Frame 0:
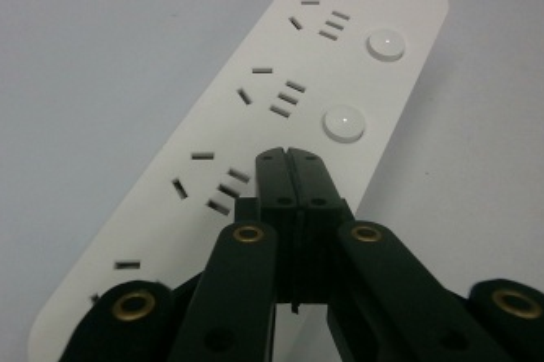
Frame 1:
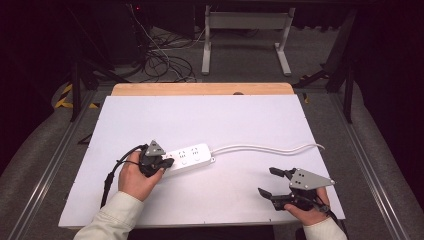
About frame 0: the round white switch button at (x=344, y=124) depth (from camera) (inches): 5.0
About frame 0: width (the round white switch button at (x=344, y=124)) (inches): 0.6
